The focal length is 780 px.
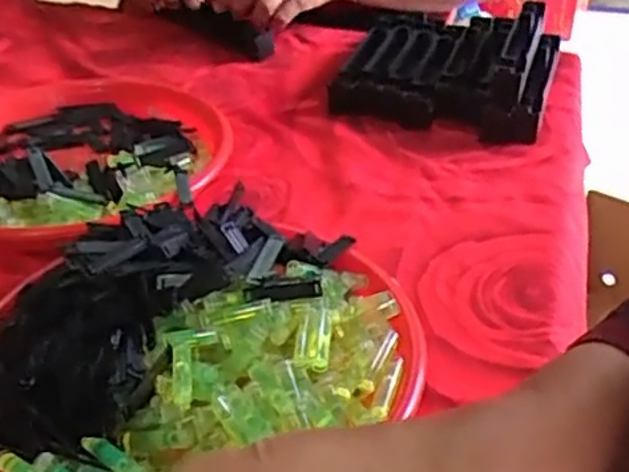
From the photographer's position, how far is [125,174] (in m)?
0.59

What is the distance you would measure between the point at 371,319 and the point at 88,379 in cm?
15.9

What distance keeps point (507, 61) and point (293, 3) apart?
0.27 m

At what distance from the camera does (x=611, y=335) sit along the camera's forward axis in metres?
0.29

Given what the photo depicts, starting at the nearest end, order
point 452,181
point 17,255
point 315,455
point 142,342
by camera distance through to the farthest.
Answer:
1. point 315,455
2. point 142,342
3. point 17,255
4. point 452,181

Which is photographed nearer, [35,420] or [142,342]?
[35,420]

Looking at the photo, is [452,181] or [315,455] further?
[452,181]

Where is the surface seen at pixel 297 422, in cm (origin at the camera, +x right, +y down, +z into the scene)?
(-0.9, 9.5, 39.7)

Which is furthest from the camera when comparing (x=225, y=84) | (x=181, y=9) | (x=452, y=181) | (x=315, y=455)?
(x=181, y=9)

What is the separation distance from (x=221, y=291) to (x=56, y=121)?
33.8cm

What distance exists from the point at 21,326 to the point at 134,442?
0.312ft

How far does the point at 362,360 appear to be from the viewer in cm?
42.8

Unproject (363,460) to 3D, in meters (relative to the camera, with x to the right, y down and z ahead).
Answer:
(0.015, 0.067, 0.233)

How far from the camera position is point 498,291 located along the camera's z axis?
0.52 meters

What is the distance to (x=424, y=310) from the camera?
1.676 ft

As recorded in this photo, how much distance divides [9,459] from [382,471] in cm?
22.5

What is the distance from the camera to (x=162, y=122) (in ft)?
2.31

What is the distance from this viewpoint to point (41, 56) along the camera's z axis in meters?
0.83

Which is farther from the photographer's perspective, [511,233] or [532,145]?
[532,145]

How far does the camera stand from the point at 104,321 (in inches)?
16.58

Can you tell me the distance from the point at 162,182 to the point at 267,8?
13.57 inches

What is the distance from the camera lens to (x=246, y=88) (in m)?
0.78

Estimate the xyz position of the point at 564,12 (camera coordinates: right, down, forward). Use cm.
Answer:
(87.7, -78.2, 275.4)
